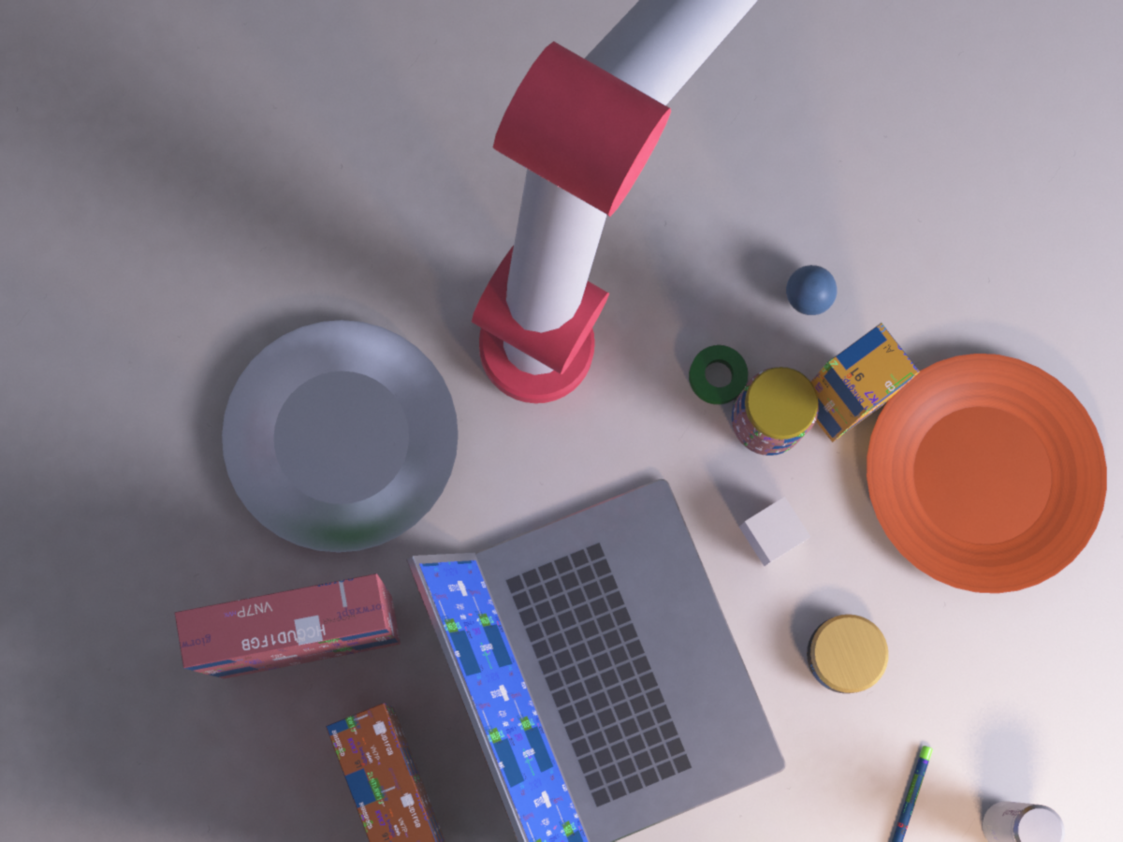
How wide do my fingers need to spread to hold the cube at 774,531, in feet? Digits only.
0.2
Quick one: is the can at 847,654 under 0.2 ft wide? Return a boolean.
False
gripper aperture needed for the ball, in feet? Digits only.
0.2
